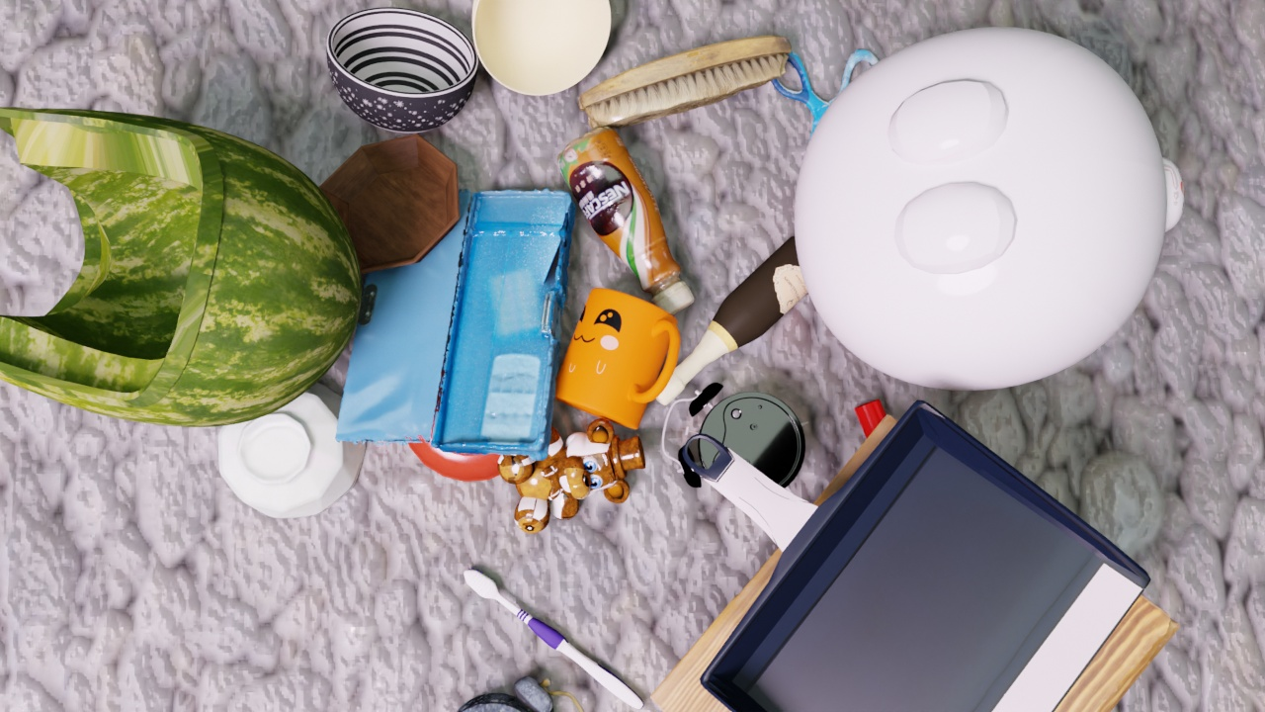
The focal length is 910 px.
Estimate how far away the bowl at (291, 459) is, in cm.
73.4
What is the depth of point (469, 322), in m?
0.727
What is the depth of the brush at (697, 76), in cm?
79.1
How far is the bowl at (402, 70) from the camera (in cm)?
76.2
